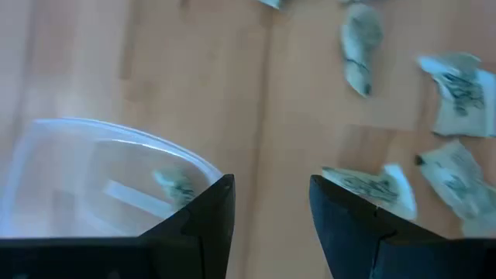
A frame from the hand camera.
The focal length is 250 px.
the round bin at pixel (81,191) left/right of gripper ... left
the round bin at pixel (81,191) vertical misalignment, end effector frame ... down: 4.8 cm
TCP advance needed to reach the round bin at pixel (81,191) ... 7.4 cm
